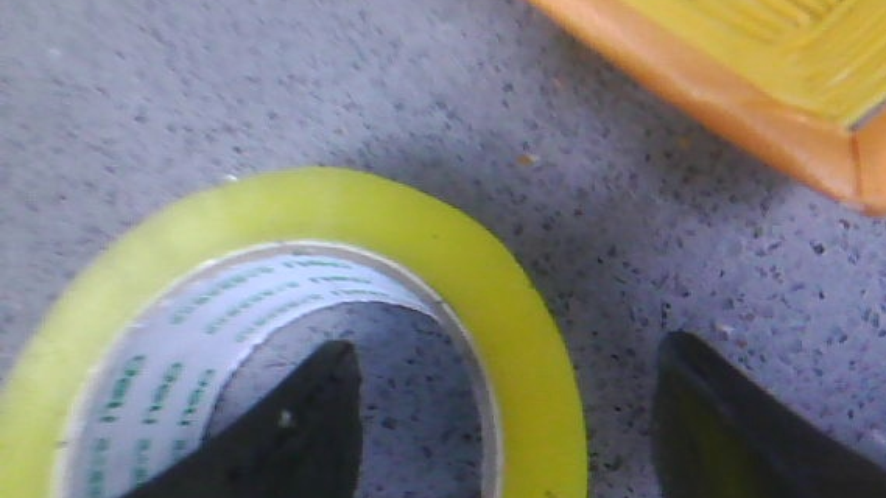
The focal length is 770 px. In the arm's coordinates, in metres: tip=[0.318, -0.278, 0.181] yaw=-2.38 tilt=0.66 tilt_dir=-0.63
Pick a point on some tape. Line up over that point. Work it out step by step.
Tape: at (112, 389)
Where the gripper would land: (505, 429)
Gap right in the image ≈ -0.076 m
Gap up in the image ≈ 0.006 m
Image right, in the arm's axes = (cos(yaw), sin(yaw)) = (cos(-2.38), sin(-2.38)) = (-0.724, -0.690)
Image up, in the arm's axes = (-sin(yaw), cos(yaw)) = (0.690, -0.724)
Move = gap right × image right + gap up × image up = -0.076 × (-0.724, -0.690) + 0.006 × (0.690, -0.724) = (0.059, 0.048) m
Goal = tip + move = (0.318, -0.278) + (0.059, 0.048) = (0.377, -0.230) m
Length of the move = √(0.059² + 0.048²) = 0.076 m
Lined up before moving (within 0.02 m)? 0.076 ≥ 0.02, so no
